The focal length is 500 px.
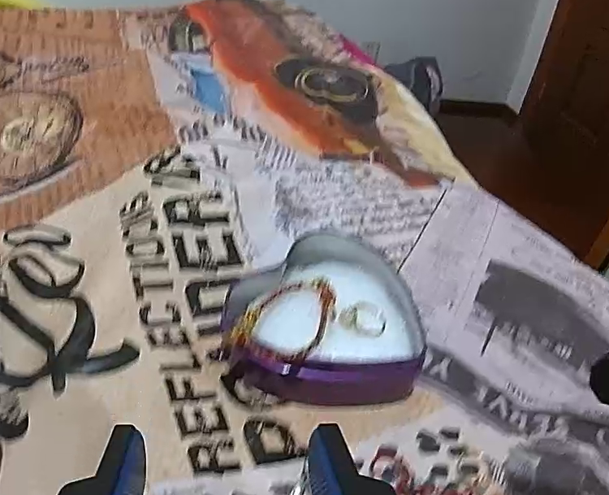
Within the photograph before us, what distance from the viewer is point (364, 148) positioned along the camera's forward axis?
2.116ft

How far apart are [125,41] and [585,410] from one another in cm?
73.0

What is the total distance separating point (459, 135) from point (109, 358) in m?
1.999

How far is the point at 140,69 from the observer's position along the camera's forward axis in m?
0.554

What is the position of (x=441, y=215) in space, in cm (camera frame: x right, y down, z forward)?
(10.7, -2.6, 38.1)

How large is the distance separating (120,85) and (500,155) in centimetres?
177.3

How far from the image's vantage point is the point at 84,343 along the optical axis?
0.750 ft

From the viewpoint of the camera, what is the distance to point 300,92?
0.686 meters

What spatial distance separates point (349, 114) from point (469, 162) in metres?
1.303

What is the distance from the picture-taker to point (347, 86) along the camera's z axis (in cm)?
70.9

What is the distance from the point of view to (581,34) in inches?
66.92

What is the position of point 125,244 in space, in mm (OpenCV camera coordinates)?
(-105, -3, 282)

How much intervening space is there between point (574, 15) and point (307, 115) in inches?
68.67

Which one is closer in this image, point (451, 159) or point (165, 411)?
point (165, 411)

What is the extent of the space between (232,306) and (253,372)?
3.3 cm

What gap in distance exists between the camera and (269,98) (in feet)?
2.146

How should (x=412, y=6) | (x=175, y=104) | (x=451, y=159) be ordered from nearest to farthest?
(x=175, y=104)
(x=451, y=159)
(x=412, y=6)

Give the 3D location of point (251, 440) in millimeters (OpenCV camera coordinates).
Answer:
(-22, 85, 209)

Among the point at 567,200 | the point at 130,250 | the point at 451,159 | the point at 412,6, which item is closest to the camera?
the point at 130,250

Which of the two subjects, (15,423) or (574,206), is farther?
(574,206)

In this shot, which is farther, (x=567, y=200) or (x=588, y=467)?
(x=567, y=200)

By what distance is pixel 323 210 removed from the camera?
13.88 inches

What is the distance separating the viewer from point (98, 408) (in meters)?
0.199
